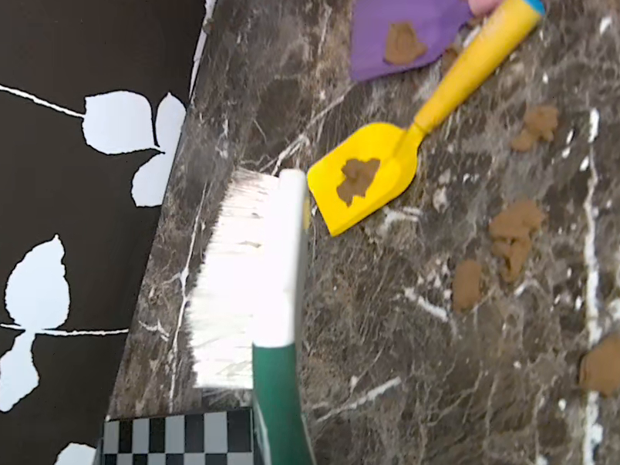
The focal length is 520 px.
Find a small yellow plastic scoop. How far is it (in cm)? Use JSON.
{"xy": [362, 176], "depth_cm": 40.4}
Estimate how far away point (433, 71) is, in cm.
39.2
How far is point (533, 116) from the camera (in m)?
0.32
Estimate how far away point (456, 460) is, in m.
0.33
